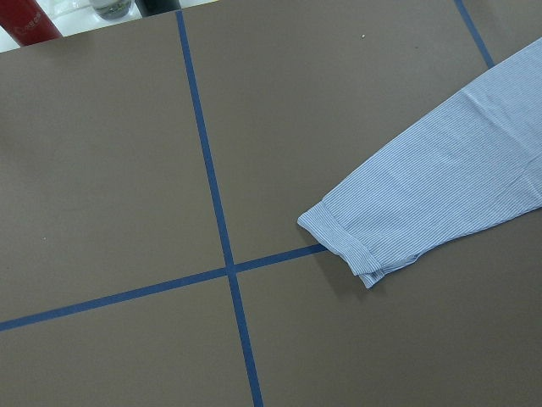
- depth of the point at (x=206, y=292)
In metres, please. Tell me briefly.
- The point at (x=206, y=292) sits about 0.458m away.
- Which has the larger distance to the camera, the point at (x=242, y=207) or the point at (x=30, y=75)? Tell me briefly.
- The point at (x=30, y=75), by depth.
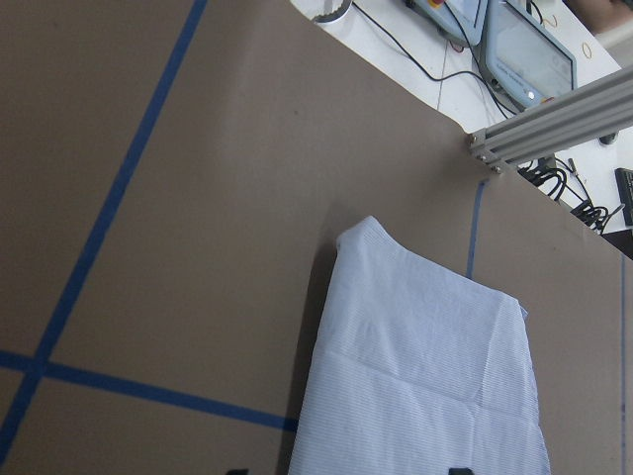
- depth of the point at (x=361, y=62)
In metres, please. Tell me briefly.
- The point at (x=361, y=62) sits about 0.519m away.
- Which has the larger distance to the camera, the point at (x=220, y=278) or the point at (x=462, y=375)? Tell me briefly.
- The point at (x=462, y=375), by depth.
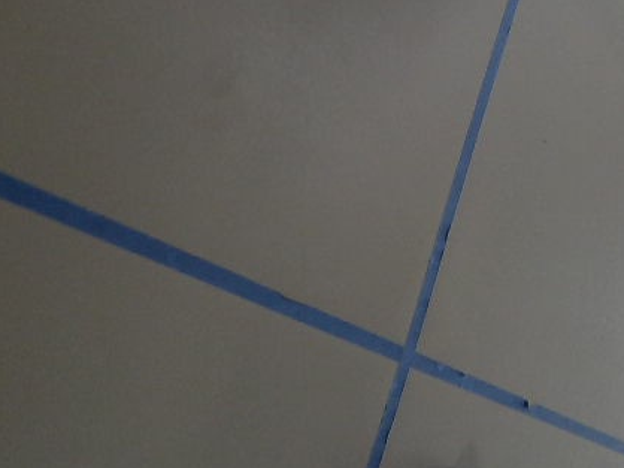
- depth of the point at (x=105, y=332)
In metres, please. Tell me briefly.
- The point at (x=105, y=332) sits about 0.313m away.
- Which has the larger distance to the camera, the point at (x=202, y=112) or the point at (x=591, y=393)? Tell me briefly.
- The point at (x=591, y=393), by depth.
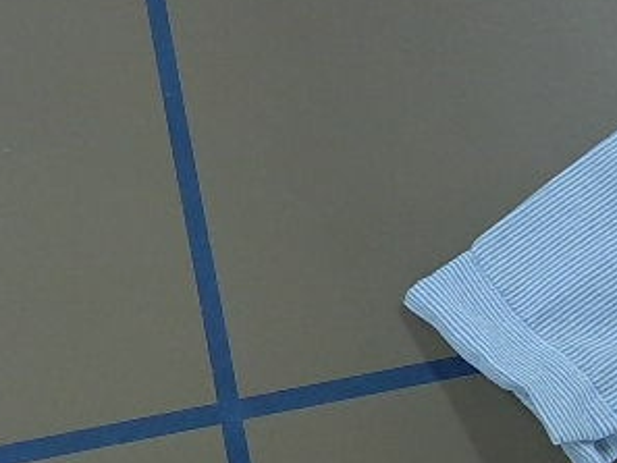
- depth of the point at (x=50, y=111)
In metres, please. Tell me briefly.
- The point at (x=50, y=111) sits about 0.486m away.
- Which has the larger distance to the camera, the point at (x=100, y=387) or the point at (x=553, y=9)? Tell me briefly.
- The point at (x=553, y=9), by depth.
